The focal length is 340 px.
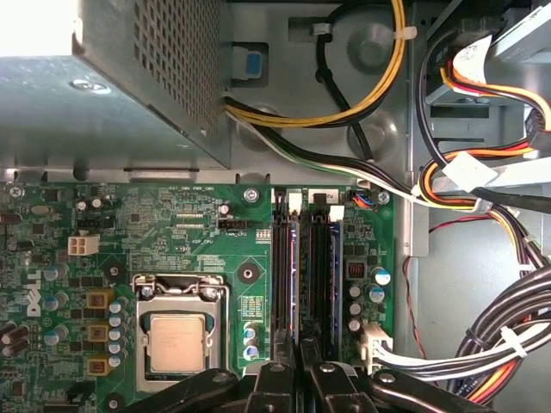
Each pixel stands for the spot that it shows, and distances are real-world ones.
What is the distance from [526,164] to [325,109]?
0.378ft

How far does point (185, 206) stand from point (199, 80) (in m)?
0.084

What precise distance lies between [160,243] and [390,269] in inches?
5.04

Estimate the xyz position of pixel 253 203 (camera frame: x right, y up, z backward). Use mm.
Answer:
(-11, 4, -189)

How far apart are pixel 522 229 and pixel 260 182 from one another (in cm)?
13.2

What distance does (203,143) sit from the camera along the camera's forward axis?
0.130 m

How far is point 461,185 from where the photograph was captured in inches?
5.04

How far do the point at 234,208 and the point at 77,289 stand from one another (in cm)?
10.0

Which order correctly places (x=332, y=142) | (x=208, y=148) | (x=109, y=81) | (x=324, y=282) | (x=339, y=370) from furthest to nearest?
(x=332, y=142), (x=324, y=282), (x=208, y=148), (x=339, y=370), (x=109, y=81)

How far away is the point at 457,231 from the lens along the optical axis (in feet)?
0.662

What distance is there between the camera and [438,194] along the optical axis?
0.553 ft

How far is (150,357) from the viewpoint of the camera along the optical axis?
18.6cm

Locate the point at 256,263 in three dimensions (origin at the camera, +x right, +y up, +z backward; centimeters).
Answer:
(-1.0, -2.9, -18.9)

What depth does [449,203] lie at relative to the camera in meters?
0.167

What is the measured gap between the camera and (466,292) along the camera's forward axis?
8.01 inches

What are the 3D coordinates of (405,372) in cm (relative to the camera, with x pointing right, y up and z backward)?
(5.9, -7.2, -15.1)

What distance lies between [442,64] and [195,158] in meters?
0.120

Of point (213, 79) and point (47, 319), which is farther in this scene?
point (47, 319)

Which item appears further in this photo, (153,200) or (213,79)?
(153,200)

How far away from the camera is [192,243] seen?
0.190 meters

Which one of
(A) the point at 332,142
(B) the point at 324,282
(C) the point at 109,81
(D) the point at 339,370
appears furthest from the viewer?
(A) the point at 332,142

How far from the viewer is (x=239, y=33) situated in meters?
0.199
